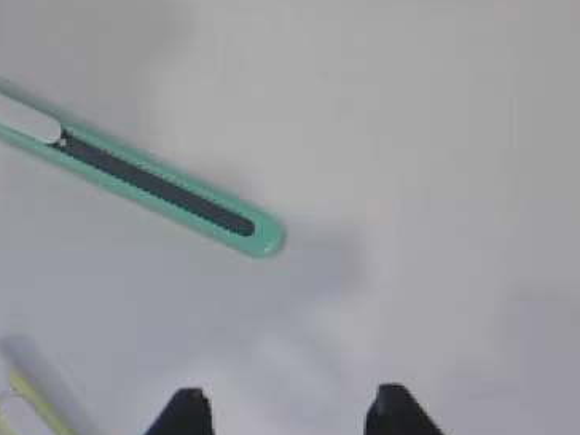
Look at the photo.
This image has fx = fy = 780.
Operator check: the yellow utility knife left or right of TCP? left
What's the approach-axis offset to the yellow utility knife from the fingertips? 0.093 meters
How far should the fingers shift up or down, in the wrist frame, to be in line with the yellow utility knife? down 0.073 meters
